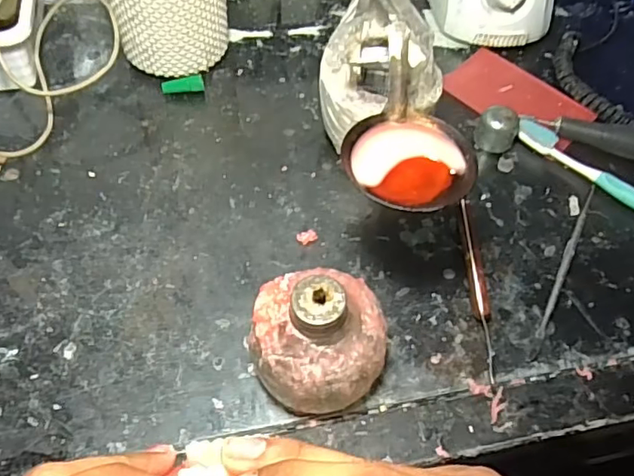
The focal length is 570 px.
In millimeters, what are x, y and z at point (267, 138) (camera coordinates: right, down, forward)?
(-39, -78, 441)

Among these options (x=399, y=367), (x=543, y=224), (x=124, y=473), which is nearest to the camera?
(x=124, y=473)

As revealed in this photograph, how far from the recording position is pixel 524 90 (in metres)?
0.479

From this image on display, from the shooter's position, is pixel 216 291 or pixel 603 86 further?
pixel 603 86

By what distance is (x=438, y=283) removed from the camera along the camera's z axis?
37.7cm

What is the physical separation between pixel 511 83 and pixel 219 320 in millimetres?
321

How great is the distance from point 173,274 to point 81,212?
0.273 ft

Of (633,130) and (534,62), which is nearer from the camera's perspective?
(633,130)

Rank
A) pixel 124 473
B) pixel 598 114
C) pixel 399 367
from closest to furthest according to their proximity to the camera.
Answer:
pixel 124 473, pixel 399 367, pixel 598 114

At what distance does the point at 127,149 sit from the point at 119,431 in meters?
0.207

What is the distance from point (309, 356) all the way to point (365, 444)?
68 mm

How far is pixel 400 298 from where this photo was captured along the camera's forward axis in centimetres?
37.1

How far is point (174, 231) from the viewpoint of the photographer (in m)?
0.393

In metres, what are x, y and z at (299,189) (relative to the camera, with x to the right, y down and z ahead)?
(-0.013, -0.036, 0.417)

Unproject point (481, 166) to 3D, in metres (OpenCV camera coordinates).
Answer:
(0.135, -0.059, 0.455)

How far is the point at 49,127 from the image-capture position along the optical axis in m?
0.439

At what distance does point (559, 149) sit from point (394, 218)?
0.148 meters

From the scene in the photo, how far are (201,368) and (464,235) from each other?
192mm

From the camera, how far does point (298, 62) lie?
491mm

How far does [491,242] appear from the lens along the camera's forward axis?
39.7 centimetres

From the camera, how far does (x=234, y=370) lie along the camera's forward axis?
1.124 ft

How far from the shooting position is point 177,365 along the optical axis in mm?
342

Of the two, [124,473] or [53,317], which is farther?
[53,317]
